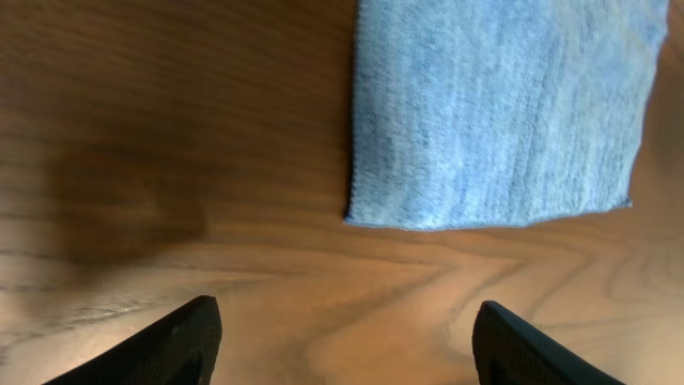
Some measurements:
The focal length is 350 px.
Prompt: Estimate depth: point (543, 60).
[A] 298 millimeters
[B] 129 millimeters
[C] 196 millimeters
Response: C

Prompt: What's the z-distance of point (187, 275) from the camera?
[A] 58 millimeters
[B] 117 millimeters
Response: B

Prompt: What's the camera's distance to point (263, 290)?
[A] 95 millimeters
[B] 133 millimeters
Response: B

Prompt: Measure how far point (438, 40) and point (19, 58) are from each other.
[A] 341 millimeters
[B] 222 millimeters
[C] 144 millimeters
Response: C

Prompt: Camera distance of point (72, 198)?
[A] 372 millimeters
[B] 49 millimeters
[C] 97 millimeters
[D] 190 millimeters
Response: C

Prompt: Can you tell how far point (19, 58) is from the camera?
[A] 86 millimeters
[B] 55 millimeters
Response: A

